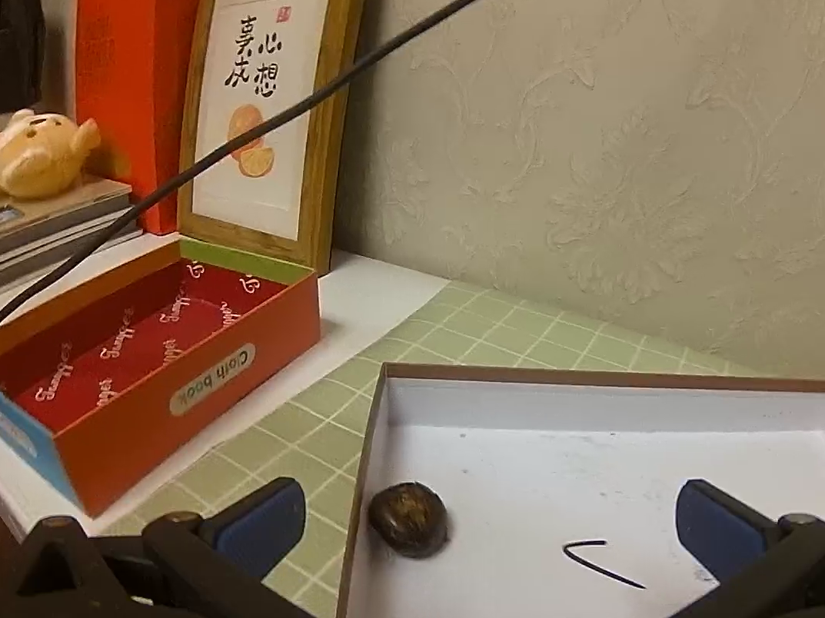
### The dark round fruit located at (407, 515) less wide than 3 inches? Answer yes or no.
Yes

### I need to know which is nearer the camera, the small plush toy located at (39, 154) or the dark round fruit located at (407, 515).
dark round fruit

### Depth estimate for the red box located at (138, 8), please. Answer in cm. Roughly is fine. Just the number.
49

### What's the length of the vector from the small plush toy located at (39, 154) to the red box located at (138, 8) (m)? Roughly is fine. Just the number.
0.21

